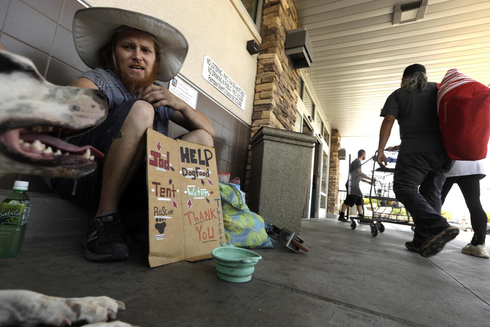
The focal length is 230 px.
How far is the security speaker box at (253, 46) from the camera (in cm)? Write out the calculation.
Opposite edges: (252, 39), (252, 54)
Real size ≈ 21.5 cm
Size in pixels = 54 - 39 = 15 px
Depth = focal length × real size / size in pixels = 230 × 21.5 / 15 = 329.7 cm
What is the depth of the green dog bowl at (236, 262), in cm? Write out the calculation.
Opposite edges: (212, 256), (261, 256)
Real size ≈ 20.4 cm
Size in pixels = 261 - 212 = 49 px
Depth = focal length × real size / size in pixels = 230 × 20.4 / 49 = 95.8 cm
